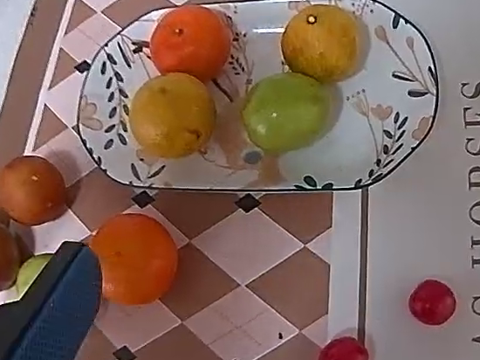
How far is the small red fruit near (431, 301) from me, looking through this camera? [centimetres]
Approximately 31.9 centimetres
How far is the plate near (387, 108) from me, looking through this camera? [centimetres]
Approximately 39.8 centimetres
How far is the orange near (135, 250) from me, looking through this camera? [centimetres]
Approximately 33.9 centimetres
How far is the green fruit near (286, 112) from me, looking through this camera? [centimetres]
Approximately 36.0 centimetres
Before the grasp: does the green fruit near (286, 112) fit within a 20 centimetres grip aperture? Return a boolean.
True
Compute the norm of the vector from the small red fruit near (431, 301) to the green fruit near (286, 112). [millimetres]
Approximately 157 millimetres
